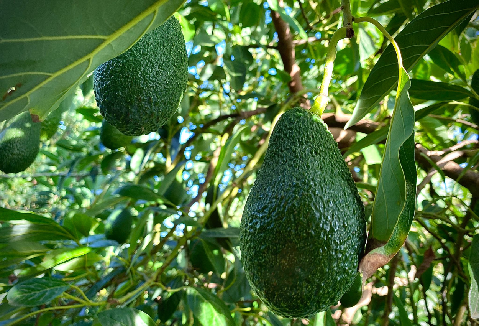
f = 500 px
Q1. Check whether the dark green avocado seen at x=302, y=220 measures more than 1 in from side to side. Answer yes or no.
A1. Yes.

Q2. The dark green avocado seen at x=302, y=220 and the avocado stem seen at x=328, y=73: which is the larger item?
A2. dark green avocado

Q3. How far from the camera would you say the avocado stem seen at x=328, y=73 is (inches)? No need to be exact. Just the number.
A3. 11

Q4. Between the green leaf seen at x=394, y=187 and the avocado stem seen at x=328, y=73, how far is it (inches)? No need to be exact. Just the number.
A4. 3

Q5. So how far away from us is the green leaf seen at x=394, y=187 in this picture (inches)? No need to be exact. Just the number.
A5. 10

